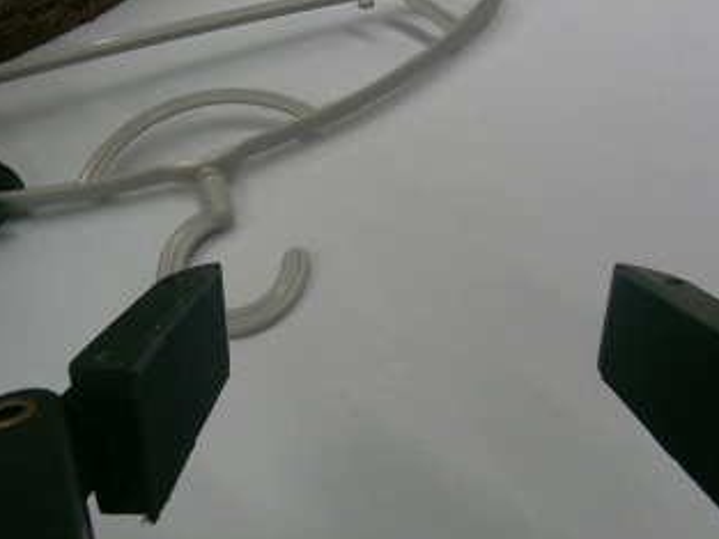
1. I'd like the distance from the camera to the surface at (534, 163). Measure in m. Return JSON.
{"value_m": 0.239}
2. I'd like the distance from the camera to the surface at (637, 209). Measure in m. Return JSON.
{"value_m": 0.221}
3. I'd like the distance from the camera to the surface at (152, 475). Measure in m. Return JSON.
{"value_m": 0.067}
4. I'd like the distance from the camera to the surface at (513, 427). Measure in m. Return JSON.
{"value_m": 0.174}
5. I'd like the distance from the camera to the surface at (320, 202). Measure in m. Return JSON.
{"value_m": 0.234}
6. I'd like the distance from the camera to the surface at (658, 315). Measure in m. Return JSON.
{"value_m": 0.083}
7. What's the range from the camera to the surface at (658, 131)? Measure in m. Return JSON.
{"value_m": 0.245}
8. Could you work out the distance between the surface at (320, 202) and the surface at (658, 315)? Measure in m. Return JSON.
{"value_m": 0.170}
